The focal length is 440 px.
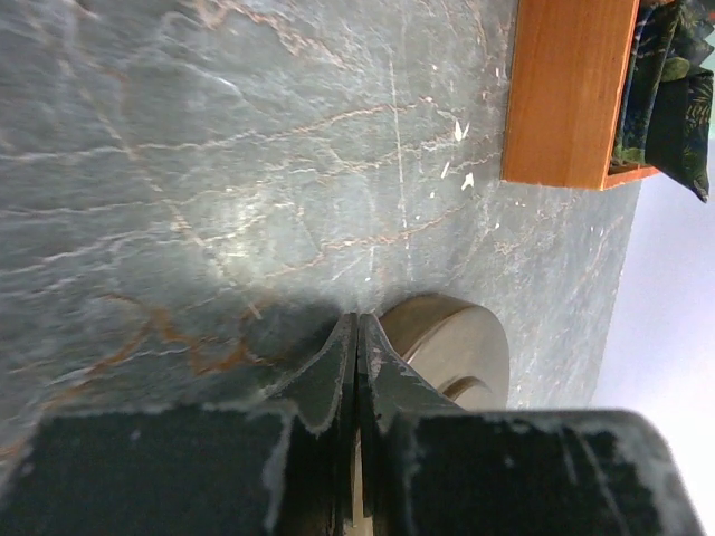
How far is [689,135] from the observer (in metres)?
0.188

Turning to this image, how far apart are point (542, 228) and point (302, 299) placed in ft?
0.709

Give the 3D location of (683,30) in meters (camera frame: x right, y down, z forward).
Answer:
(0.140, -0.104, 0.189)

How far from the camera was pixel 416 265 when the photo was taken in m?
0.179

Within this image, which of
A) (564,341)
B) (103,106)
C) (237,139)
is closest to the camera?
(103,106)

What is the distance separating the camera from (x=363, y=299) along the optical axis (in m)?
0.156

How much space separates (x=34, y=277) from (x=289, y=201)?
61mm

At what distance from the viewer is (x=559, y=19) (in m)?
0.188

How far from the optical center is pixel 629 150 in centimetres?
20.3

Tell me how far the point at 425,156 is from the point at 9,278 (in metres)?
0.133

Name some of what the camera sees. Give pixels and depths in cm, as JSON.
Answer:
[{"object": "desk", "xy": [223, 166], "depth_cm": 10.3}]

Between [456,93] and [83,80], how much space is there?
136 mm

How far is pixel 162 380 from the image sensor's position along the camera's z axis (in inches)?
4.01

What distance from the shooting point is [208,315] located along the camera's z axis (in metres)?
0.108

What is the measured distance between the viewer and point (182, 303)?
0.335 feet

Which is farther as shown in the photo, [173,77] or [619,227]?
[619,227]

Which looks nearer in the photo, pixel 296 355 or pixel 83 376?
pixel 83 376

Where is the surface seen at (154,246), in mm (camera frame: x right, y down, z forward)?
(-46, -5, 94)
